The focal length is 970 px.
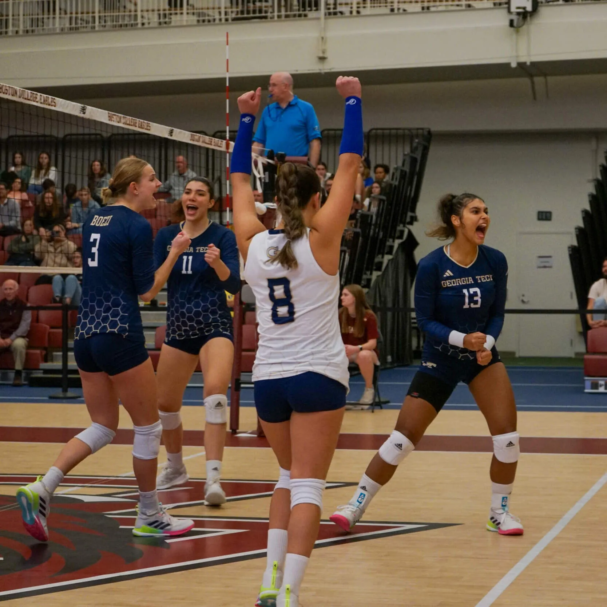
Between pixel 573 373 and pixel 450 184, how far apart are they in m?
4.88

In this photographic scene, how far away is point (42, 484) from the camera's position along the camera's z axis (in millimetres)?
4539

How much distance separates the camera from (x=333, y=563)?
4332 millimetres

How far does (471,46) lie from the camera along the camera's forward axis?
15016 millimetres

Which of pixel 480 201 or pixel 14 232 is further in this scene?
pixel 14 232

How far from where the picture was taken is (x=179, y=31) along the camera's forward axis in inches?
642

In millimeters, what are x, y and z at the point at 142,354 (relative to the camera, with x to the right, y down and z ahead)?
(-753, 236, 4512)

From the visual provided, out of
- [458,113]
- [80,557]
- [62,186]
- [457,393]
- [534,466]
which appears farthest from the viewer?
[458,113]

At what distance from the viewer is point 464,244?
4.88 metres

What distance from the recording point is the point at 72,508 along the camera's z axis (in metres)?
5.47

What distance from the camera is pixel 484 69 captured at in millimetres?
15617

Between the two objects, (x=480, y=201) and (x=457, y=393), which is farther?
(x=457, y=393)

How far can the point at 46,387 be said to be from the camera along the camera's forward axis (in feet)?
41.5

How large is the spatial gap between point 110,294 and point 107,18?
14.5 metres

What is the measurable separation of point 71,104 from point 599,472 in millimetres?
4640

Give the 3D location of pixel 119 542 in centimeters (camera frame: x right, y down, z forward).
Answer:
(-88, 115, 466)

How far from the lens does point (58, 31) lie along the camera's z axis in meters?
17.1

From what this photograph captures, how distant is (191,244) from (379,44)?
10.6 m

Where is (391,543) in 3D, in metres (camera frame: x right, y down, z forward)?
(0.42, 1.16, 4.68)

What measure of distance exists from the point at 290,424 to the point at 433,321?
5.47 feet

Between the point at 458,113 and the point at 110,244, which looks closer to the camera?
the point at 110,244

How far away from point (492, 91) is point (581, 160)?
2074 millimetres

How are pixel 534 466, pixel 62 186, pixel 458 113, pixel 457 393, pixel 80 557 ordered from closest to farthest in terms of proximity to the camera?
pixel 80 557, pixel 534 466, pixel 457 393, pixel 62 186, pixel 458 113
